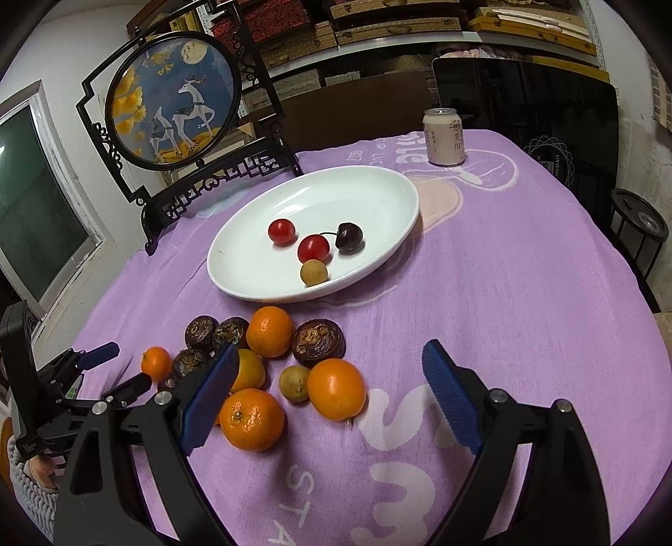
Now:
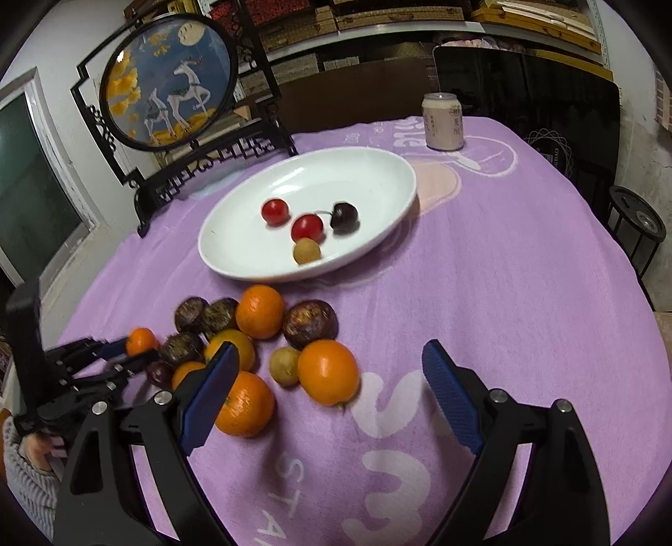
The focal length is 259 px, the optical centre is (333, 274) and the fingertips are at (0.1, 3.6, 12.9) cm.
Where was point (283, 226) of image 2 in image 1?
[289, 246]
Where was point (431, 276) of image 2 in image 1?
[434, 293]
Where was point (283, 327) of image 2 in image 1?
[292, 346]
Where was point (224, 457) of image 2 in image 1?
[236, 471]
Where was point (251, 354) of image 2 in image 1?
[261, 372]
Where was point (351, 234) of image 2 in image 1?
[356, 254]
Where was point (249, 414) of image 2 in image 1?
[259, 429]
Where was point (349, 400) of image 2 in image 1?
[357, 415]
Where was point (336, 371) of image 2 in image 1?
[343, 388]
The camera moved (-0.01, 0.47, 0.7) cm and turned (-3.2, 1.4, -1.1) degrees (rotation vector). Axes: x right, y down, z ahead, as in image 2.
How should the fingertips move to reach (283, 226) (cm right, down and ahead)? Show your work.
Same point in image 1: (289, 246)
Lens distortion: small
With the camera's turn undone = (289, 246) rotated by (3.2, -1.4, 1.1) degrees = (283, 230)
Shift in y = 230 - 226 = 4 px, too small to triangulate
Depth by eye ≈ 29.2 cm
Right of the camera ≈ -5.7 cm
Down from the camera ≈ -5.6 cm
From the fingertips = (right, down, depth) - fingertips = (-5.7, -5.6, 29.2) - (0.1, 3.6, 12.9) = (-5.8, -9.2, 16.3) cm
Between the fingers? no
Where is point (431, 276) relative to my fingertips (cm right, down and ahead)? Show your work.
Same point in image 1: (434, 293)
Lens distortion: small
With the camera's turn undone = (434, 293) rotated by (3.2, -1.4, 1.1) degrees = (426, 280)
Shift in x = 426 - 431 = -5 px, too small to triangulate
Depth by eye ≈ 19.4 cm
Right of the camera ≈ 7.7 cm
Down from the camera ≈ 0.1 cm
From the fingertips = (right, down, depth) - fingertips = (7.7, 0.1, 19.4) - (0.1, 3.6, 12.9) = (7.6, -3.5, 6.5) cm
Between the fingers? no
